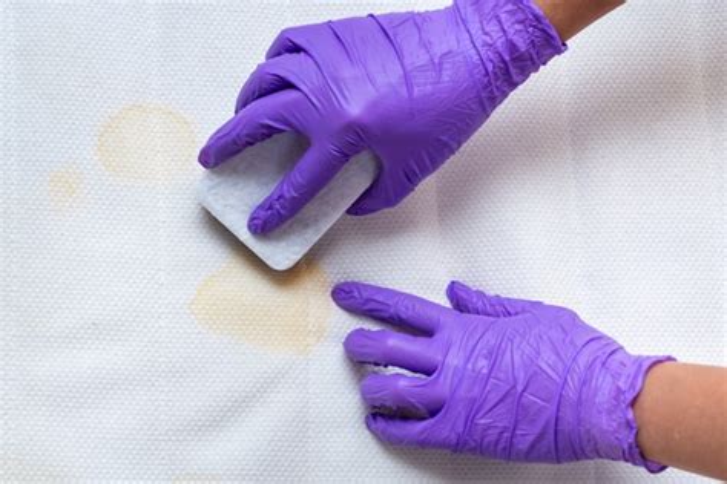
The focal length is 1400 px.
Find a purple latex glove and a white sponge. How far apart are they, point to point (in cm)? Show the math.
Purple latex glove: pixel (496, 377), depth ~ 79.8 cm
White sponge: pixel (258, 184), depth ~ 82.3 cm
Gap in the image plane ~ 17.7 cm
Depth gap = 82.3 - 79.8 = 2.5 cm
Distance = sqrt(gap in the image plane**2 + depth gap**2) = sqrt(17.7**2 + 2.5**2) = 17.9 cm
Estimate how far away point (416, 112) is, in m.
0.801
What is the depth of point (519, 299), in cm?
84.5
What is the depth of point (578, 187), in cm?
87.3
